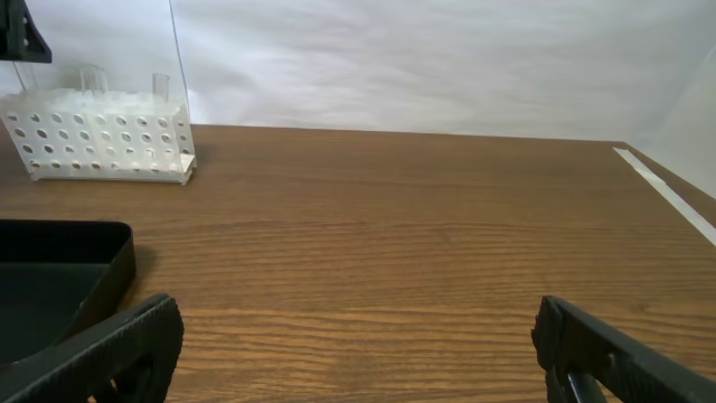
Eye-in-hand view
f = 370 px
Looking at the gripper, is the white perforated plastic rack at (x=93, y=133) off to its left or its right?
Answer:
Left
Distance from the jaw tips to the white perforated plastic rack at (x=93, y=133) along the approach axis in meters?
Answer:
0.295m
